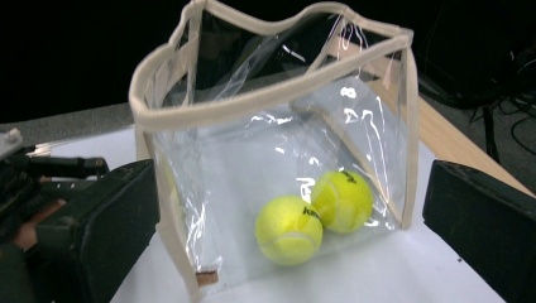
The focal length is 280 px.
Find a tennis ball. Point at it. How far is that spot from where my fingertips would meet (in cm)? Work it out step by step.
Where the fingertips would meet: pixel (289, 167), depth ≈ 11.2 cm
Tennis ball: pixel (288, 230), depth ≈ 25.0 cm
Ahead = object depth - fingertip depth = 25.0 - 11.2 = 13.8 cm
Right of the fingertips ≈ 1.1 cm
Down from the fingertips ≈ 6.6 cm
Distance = √(ahead² + right² + down²) = √(13.8² + 1.1² + 6.6²) = 15.3 cm
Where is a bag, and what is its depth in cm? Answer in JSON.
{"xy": [274, 102], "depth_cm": 14.4}
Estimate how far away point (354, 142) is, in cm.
39.8
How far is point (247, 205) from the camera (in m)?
0.33
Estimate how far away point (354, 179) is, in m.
0.28
